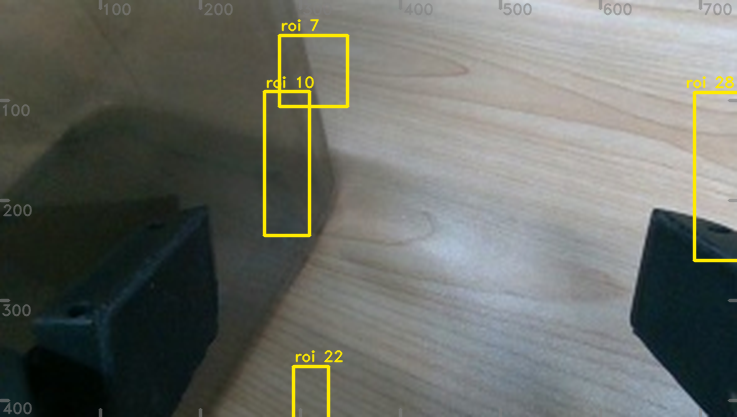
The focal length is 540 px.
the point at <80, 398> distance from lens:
6.3 centimeters
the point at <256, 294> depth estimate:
14.2 centimeters
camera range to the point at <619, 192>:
15.0 centimeters
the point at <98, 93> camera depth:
7.7 centimeters
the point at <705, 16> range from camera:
18.2 centimeters
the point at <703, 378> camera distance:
8.0 centimeters
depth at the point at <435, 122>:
17.8 centimeters
